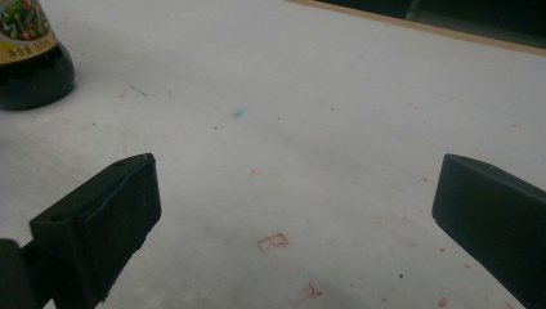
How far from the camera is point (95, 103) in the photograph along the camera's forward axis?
208mm

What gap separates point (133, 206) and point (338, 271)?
0.309 ft

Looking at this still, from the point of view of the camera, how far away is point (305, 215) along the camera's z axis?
0.483 ft

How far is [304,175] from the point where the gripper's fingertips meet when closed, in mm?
57

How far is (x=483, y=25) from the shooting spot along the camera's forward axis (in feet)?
3.90

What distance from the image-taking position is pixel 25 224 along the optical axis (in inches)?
5.29

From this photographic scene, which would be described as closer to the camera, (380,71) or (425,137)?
(425,137)

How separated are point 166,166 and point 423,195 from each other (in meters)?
0.15

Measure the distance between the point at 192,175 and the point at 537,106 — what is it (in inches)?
11.53

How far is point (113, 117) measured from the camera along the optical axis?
198 mm

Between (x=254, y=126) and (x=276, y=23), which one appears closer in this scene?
(x=254, y=126)

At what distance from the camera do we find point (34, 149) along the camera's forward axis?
0.17 metres

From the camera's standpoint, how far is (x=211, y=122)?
0.651 ft

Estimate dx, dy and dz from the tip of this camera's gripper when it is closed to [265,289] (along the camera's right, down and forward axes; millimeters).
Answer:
(-12, 51, 7)

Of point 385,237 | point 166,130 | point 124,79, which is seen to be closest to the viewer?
point 385,237

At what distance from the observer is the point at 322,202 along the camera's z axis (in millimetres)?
154

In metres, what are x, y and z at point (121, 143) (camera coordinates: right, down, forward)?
(-0.097, -0.007, 0.179)

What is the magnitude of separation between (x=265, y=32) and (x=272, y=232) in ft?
0.85

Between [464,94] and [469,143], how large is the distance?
0.07 metres

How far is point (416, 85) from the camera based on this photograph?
25.4cm

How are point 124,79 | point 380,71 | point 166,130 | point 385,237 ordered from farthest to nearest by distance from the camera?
1. point 380,71
2. point 124,79
3. point 166,130
4. point 385,237

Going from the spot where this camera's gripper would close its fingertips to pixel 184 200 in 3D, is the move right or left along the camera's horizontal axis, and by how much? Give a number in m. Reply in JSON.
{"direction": "left", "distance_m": 0.056}

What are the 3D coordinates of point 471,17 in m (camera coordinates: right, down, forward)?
(0.871, -0.598, 1.212)

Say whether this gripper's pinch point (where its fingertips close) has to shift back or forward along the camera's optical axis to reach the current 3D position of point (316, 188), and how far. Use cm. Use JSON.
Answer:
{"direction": "forward", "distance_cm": 4.8}

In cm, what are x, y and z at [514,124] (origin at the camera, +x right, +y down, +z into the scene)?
(19.1, -2.4, 21.9)

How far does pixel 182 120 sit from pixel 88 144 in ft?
0.20

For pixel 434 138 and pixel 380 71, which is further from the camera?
pixel 380 71
